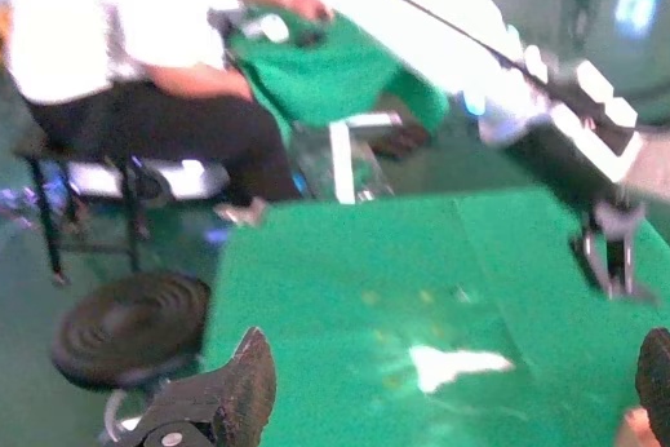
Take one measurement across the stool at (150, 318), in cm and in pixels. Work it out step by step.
Actual span: about 29.7 cm
Edges: (80, 385), (192, 279)
Apparent span = sqrt((192 - 80)^2 + (385 - 279)^2) = 154 px
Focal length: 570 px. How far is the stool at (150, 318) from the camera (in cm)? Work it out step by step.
Distance = focal length * actual span / apparent span = 570 * 29.7 / 154 = 109.9 cm
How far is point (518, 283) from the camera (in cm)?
70.6
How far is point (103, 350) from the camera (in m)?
1.04
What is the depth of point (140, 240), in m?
2.00
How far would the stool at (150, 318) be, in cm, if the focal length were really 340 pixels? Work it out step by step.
Distance = focal length * actual span / apparent span = 340 * 29.7 / 154 = 65.6 cm
